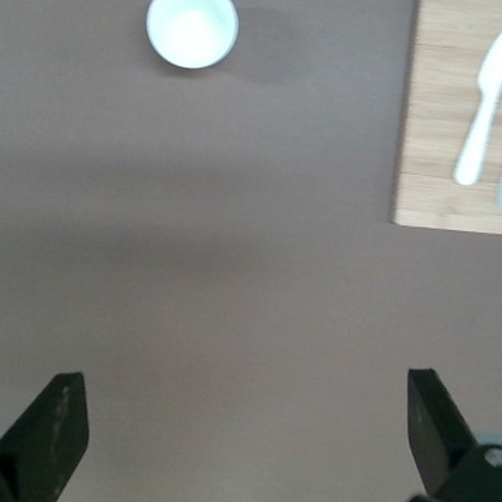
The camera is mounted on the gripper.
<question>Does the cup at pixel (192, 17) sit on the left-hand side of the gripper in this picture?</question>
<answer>yes</answer>
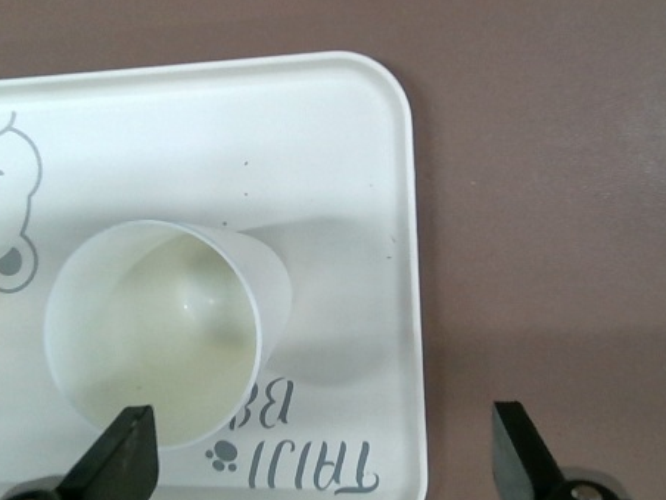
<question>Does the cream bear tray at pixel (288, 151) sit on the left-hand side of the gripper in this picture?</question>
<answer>yes</answer>
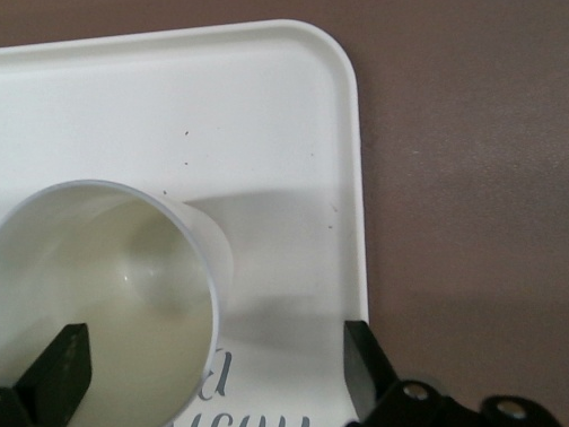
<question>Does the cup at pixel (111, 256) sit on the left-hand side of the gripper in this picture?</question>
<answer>yes</answer>
